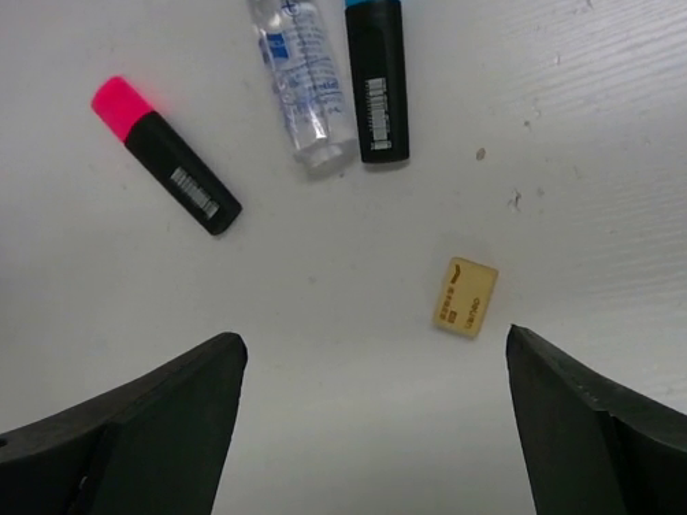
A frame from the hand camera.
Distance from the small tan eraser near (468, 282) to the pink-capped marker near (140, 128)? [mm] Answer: About 195 mm apart.
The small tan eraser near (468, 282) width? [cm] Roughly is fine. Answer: Maybe 2 cm.
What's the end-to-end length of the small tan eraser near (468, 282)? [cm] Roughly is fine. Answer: About 3 cm, I think.
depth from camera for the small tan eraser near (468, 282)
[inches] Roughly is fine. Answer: I'd estimate 10 in.
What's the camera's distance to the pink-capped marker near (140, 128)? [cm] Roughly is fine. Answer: That's 29 cm.
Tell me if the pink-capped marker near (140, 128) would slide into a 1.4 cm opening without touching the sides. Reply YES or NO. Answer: NO
